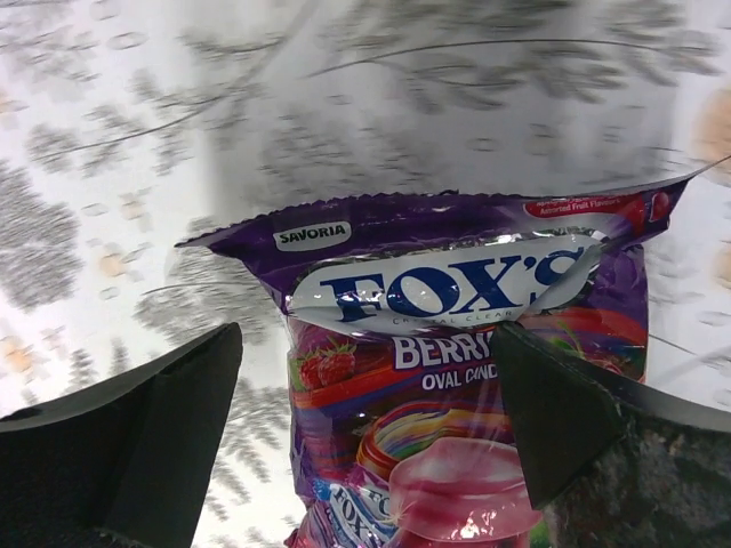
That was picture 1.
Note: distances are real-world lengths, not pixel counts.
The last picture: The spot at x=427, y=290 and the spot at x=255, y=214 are 0.07 m apart.
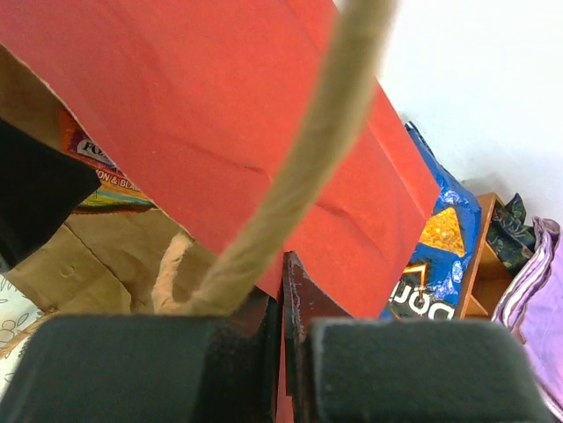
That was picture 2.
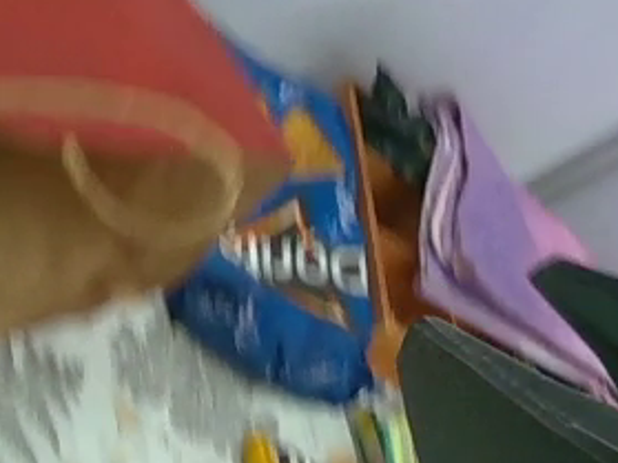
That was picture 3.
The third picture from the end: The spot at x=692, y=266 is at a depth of 0.14 m.
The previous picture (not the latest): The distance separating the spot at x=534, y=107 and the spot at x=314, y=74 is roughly 0.33 m.
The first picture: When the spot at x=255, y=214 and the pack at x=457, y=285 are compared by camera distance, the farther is the spot at x=255, y=214.
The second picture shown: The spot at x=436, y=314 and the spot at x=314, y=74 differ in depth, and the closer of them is the spot at x=314, y=74.
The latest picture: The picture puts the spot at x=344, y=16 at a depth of 0.73 m.
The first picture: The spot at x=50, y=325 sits 0.20 m from the camera.
